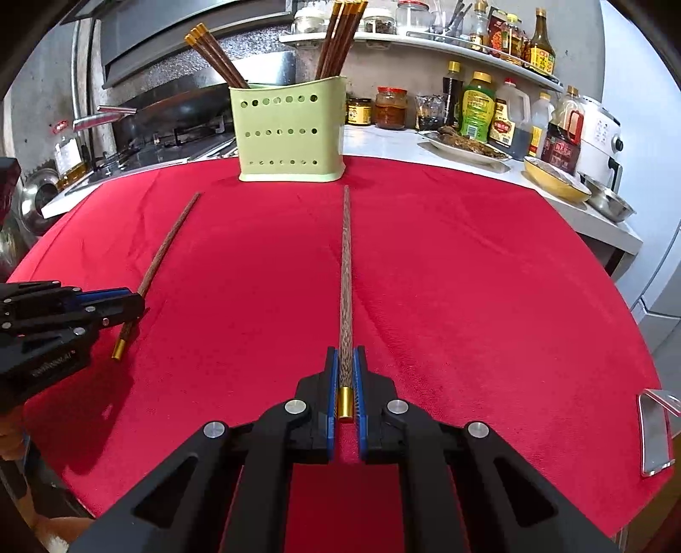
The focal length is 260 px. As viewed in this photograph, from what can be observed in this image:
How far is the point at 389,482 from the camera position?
0.092 metres

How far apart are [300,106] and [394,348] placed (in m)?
0.271

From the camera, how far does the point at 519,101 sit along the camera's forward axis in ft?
1.559

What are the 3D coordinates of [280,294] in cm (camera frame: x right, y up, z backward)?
(-4.2, -0.3, -17.0)

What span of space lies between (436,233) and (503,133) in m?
0.650

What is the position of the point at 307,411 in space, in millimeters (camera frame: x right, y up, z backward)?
(-11, -38, -75)

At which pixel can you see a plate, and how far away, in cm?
(464,147), 44.9 cm

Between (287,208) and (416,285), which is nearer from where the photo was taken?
(416,285)

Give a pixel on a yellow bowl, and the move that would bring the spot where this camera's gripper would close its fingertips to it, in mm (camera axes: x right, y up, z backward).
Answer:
[553,179], offset (421, 260, -234)

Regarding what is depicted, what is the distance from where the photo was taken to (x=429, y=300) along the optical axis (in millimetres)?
169

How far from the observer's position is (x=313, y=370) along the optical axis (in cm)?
13.2

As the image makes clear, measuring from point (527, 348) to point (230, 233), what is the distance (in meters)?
0.257

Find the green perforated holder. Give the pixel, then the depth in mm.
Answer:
(292, 134), 268 mm

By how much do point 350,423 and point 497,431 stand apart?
0.257 ft

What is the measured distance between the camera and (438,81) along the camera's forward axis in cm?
56.1

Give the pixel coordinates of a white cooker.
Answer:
[600, 136]

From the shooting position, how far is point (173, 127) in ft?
1.568

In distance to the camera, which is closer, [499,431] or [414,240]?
[499,431]

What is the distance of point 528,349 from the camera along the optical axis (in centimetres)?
13.9

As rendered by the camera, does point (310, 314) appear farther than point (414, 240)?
No

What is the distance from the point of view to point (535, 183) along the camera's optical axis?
0.422m

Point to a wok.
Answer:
(170, 115)
